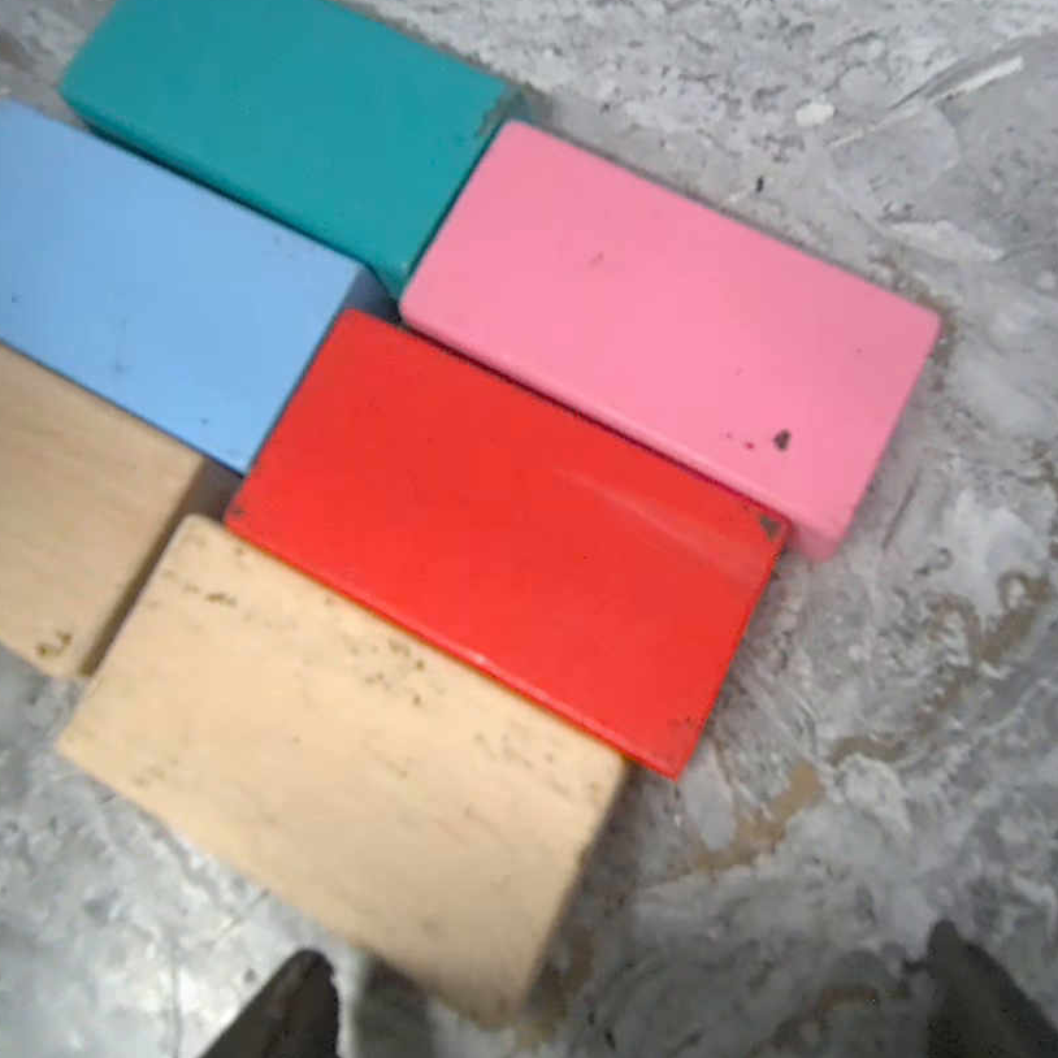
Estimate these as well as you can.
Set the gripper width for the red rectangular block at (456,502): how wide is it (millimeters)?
29 millimeters.

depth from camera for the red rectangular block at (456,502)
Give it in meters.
0.099 meters.

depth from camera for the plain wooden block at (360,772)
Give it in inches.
3.7 inches.

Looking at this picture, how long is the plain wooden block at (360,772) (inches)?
2.2 inches.

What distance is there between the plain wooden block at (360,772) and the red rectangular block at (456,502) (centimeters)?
2.9 centimeters.

